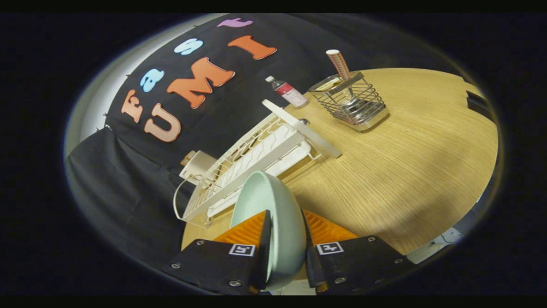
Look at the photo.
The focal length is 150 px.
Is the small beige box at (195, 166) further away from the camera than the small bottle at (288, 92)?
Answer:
Yes
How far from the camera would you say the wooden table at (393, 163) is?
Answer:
The camera is 0.134 metres from the wooden table at (393, 163).
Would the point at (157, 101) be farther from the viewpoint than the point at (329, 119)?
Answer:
Yes
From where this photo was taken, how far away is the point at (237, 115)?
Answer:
I'd estimate 0.796 metres.
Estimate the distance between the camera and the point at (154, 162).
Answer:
Looks like 0.894 metres.
